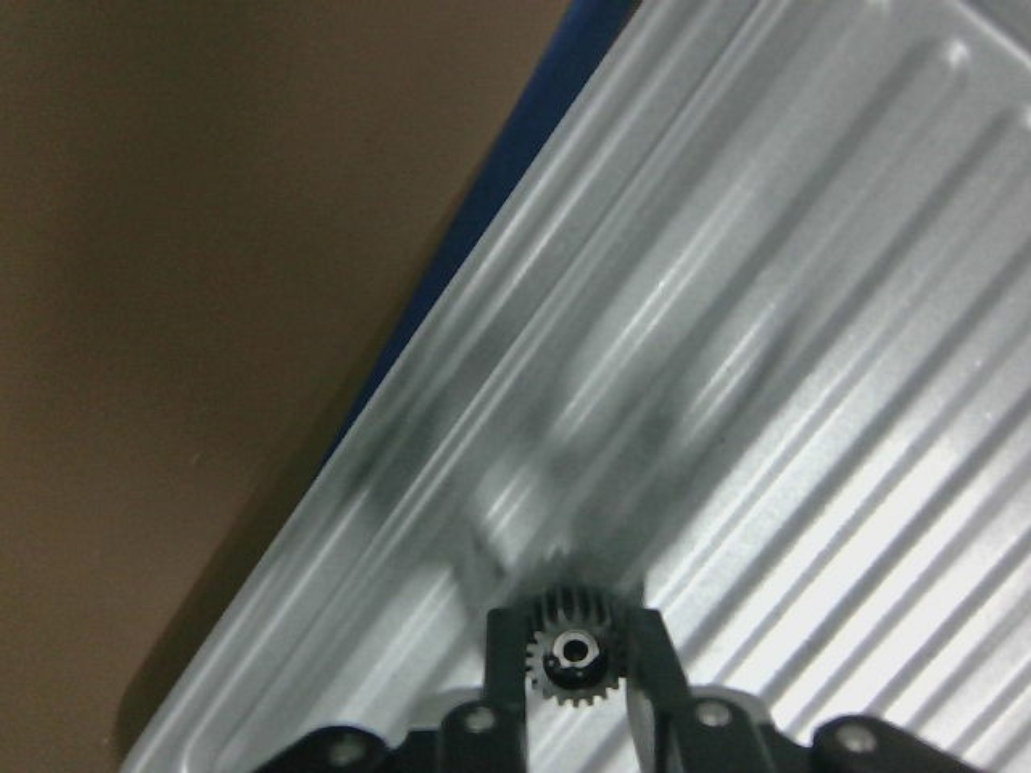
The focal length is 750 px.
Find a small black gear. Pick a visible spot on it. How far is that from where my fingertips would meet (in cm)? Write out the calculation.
Where the fingertips would meet: pixel (573, 656), depth ≈ 16.0 cm
Small black gear: pixel (574, 653), depth ≈ 15.2 cm
Forward = object depth - fingertip depth = 15.2 - 16.0 = -0.8 cm
Right of the fingertips ≈ -0.1 cm
Down from the fingertips ≈ -0.4 cm
Total distance = √(forward² + right² + down²) = √((-0.8)² + (-0.1)² + (-0.4)²) = 0.9 cm
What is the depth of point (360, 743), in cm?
10.6
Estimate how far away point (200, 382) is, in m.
0.153
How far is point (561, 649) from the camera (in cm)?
15.1
